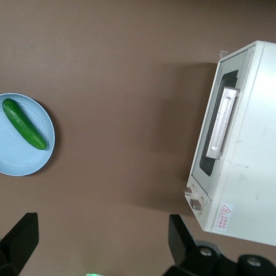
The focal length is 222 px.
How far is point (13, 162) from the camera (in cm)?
62.6
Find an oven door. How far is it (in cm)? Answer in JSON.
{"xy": [215, 123], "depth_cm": 40.5}
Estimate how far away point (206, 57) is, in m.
0.57
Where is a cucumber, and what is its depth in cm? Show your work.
Position in the image: (24, 123)
Endpoints: (4, 99), (42, 150)
Size in the image = sqrt((42 - 4)**2 + (150 - 99)**2) = 64 px
Physical size ~ 16.3 cm
Distance from the camera = focal length * physical size / size in the image = 222 * 16.3 / 64 = 56.5 cm
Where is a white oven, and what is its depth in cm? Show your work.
Position in the image: (262, 144)
Endpoints: (243, 48), (243, 239)
Size in the image = 239 - 48 = 191 px
Physical size ~ 36.3 cm
Distance from the camera = focal length * physical size / size in the image = 222 * 36.3 / 191 = 42.2 cm
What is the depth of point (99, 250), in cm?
66.9
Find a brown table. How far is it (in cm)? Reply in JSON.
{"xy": [119, 69], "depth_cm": 58.1}
